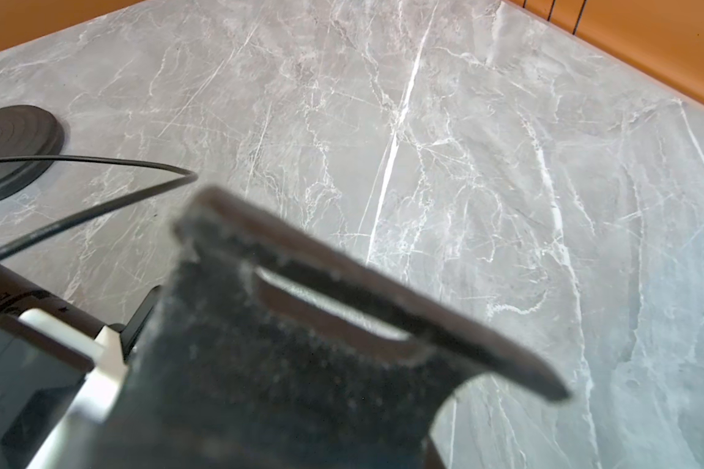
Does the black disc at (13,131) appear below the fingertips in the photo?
no
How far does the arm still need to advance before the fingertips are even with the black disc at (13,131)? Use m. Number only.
0.299
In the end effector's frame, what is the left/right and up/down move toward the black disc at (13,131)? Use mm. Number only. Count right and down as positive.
[-309, 32]
